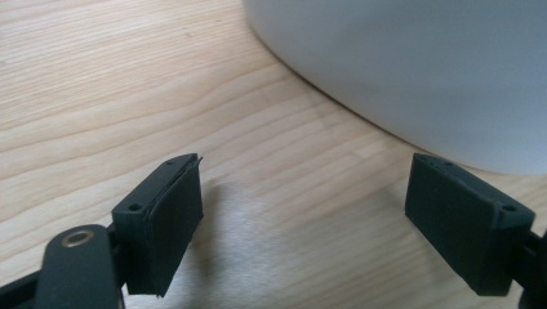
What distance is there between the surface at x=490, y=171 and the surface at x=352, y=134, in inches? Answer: 2.4 inches
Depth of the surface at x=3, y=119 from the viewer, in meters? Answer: 0.125 meters
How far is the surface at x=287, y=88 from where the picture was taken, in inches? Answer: 5.2 inches
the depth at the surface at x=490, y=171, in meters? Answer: 0.118 meters
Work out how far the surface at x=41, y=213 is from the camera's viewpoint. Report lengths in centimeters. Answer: 10.8 centimeters
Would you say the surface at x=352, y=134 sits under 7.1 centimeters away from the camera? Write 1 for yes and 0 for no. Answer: 0
